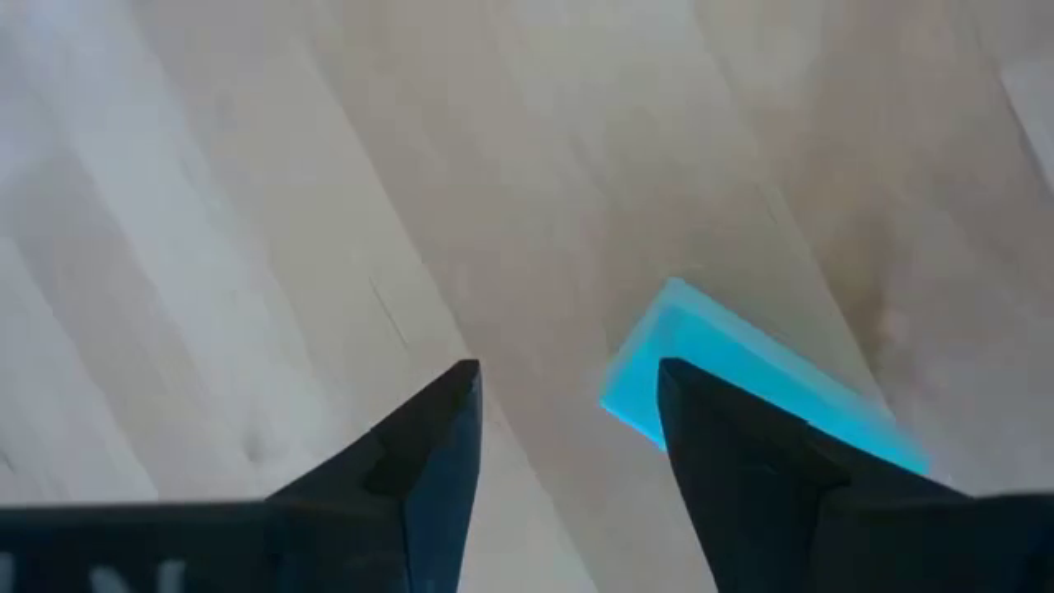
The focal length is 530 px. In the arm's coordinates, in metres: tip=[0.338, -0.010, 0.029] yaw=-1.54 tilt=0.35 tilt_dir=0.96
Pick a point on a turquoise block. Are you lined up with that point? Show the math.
Turquoise block: pixel (689, 330)
Going straight down, the gripper lands at: (601, 350)
Gap right in the image ≈ 0.021 m
Gap up in the image ≈ 0.009 m
Image right, in the arm's axes = (cos(yaw), sin(yaw)) = (cos(-1.54), sin(-1.54)) = (0.031, -1.000)
Image up, in the arm's axes = (-sin(yaw), cos(yaw)) = (1.000, 0.031)
Move = gap right × image right + gap up × image up = 0.021 × (0.031, -1.000) + 0.009 × (1.000, 0.031) = (0.010, -0.021) m
Goal = tip + move = (0.338, -0.010) + (0.010, -0.021) = (0.348, -0.031) m
Distance to move = √(0.010² + (-0.021)²) = 0.023 m
Lined up (within 0.02 m)? 0.023 ≥ 0.02, so no
